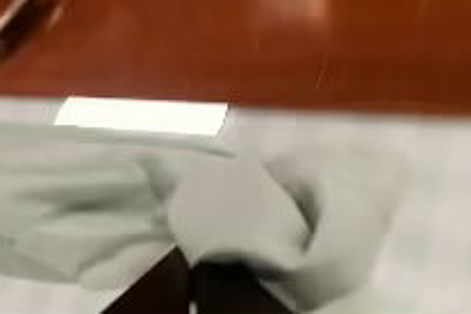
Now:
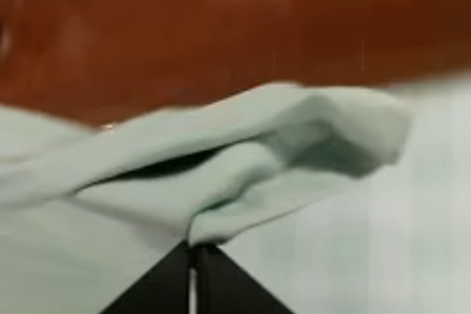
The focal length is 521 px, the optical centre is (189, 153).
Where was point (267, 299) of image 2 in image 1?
on the gripper
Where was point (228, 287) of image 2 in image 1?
on the gripper
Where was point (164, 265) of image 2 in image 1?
on the gripper
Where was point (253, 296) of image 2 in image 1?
on the gripper
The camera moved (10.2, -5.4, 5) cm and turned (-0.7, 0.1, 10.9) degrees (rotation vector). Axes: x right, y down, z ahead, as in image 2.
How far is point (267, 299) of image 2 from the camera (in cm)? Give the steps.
Match in image 1: it moves with the camera, so can't triangulate
Estimated depth ≈ 13.9 cm
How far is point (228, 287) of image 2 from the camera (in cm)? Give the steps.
Match in image 1: it moves with the camera, so can't triangulate
Estimated depth ≈ 15.0 cm
